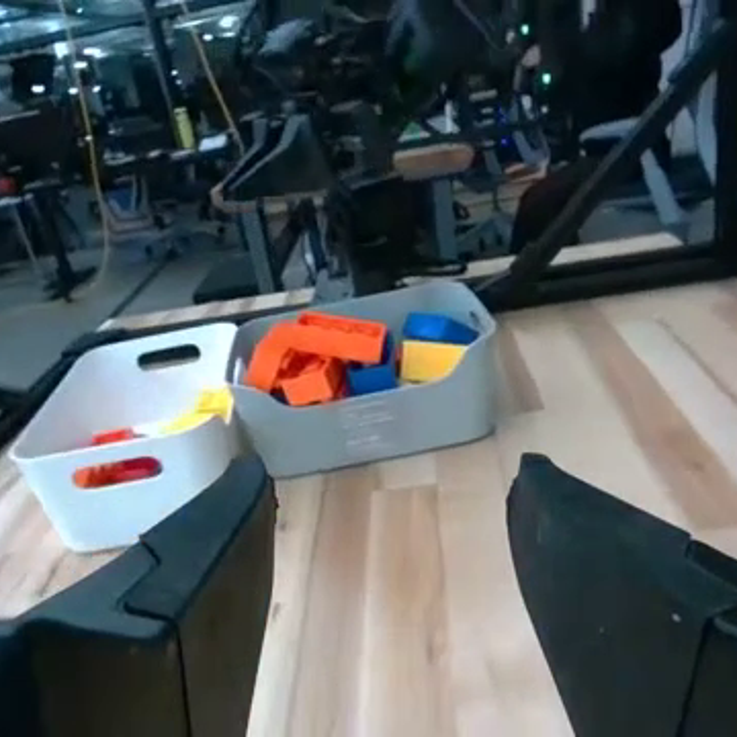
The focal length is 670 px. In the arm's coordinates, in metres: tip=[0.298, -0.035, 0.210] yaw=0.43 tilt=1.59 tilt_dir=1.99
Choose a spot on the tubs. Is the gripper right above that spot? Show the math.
Tubs: at (281, 402)
Where the gripper would land: below the image
Offset right in the image ≈ -0.061 m
Offset up in the image ≈ 0.344 m
Image right, in the arm's axes = (cos(yaw), sin(yaw)) = (cos(0.43), sin(0.43)) = (0.909, 0.417)
Image up, in the arm's axes = (-sin(yaw), cos(yaw)) = (-0.417, 0.909)
Move = offset right × image right + offset up × image up = -0.061 × (0.909, 0.417) + 0.344 × (-0.417, 0.909) = (-0.199, 0.287) m
Target = tip + move = (0.298, -0.035) + (-0.199, 0.287) = (0.099, 0.252) m
Distance to move = √((-0.199)² + 0.287²) = 0.349 m
Lined up (within 0.02 m)? 0.349 ≥ 0.02, so no
